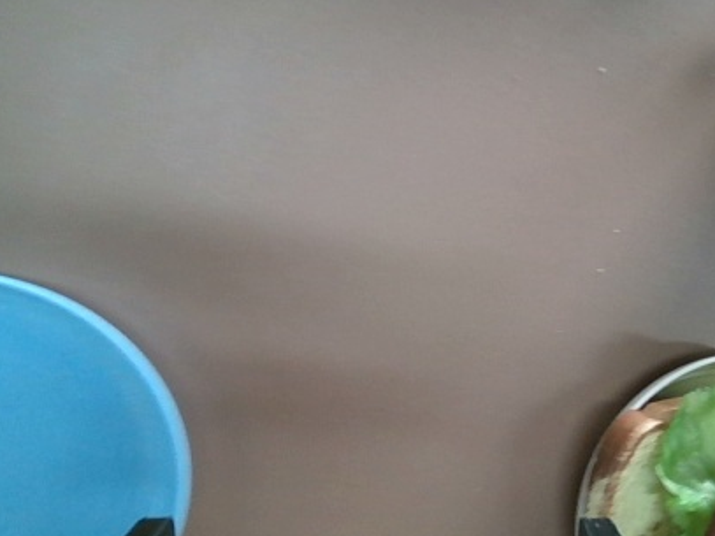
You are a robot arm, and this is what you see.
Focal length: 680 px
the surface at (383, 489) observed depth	384 mm
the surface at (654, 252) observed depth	396 mm
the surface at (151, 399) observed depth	327 mm
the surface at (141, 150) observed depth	331 mm
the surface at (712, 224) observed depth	401 mm
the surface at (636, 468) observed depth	364 mm
